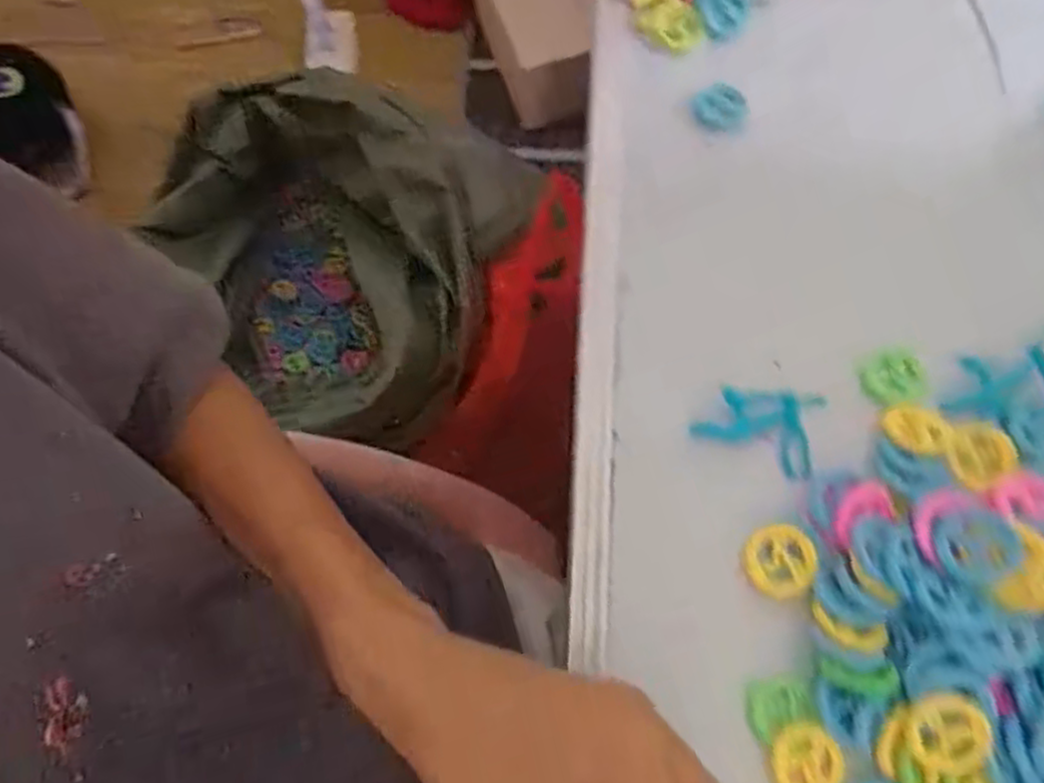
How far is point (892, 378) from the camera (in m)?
0.344
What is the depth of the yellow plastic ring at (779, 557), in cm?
31.6
